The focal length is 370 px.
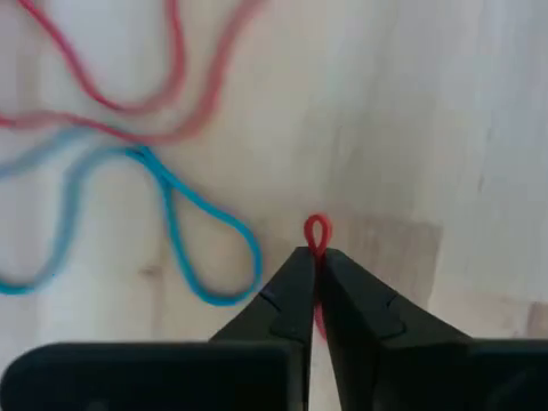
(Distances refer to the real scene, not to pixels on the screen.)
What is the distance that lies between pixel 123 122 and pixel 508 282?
13.3 cm

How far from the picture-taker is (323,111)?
114mm

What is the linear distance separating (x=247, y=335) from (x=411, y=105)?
0.275ft

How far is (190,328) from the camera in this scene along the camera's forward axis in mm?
131

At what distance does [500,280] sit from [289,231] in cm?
6.8

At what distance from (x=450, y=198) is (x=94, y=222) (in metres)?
0.118

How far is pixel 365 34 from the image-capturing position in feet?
0.356

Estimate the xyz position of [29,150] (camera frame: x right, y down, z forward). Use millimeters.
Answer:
(-84, -19, 131)

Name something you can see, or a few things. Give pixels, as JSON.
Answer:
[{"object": "red band", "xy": [316, 232]}]

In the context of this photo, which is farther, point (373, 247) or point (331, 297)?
point (373, 247)

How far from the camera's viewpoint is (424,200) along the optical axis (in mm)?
113

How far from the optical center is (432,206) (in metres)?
0.113

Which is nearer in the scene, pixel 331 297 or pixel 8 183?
pixel 331 297

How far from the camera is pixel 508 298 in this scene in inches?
4.44

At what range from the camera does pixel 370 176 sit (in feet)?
0.375

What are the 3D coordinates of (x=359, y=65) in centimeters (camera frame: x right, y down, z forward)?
(2.5, -4.2, 11.0)

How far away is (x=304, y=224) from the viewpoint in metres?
0.120

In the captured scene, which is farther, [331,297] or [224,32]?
[224,32]
